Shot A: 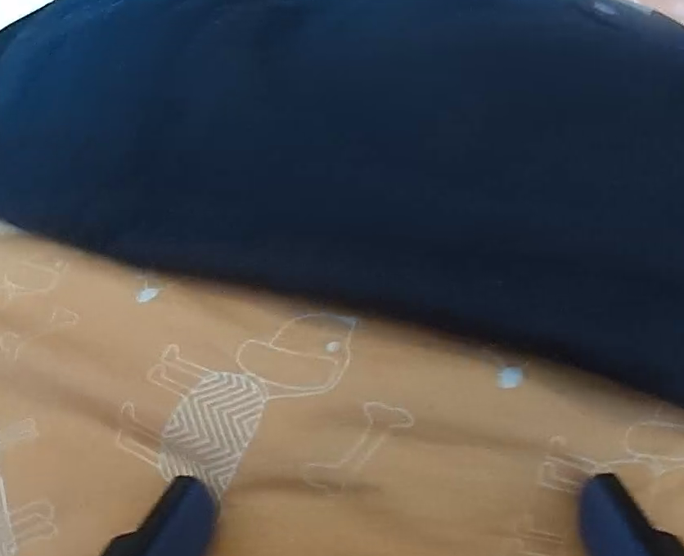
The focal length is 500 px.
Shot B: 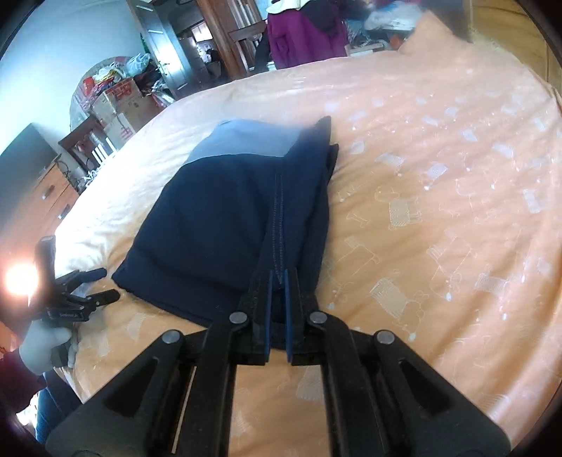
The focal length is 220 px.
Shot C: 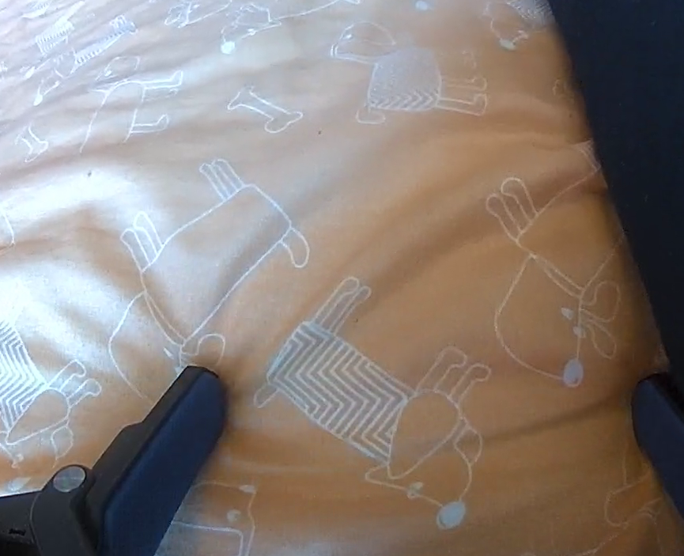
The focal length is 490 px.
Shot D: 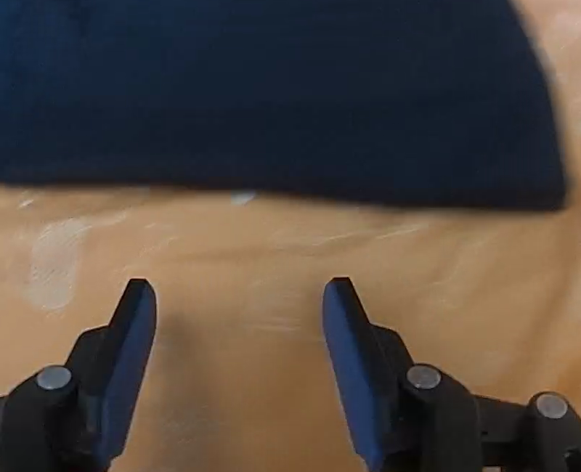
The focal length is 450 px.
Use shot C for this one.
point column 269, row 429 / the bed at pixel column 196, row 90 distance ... 11.3 cm.
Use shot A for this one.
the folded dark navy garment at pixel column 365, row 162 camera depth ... 17.0 cm.
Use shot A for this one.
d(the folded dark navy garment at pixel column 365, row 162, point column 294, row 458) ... 10.0 cm.
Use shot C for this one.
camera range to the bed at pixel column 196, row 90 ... 15.3 cm.
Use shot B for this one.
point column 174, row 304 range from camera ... 20.7 cm.
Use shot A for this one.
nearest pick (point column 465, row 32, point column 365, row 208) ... Point column 365, row 208.
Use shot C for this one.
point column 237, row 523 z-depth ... 9.2 cm.
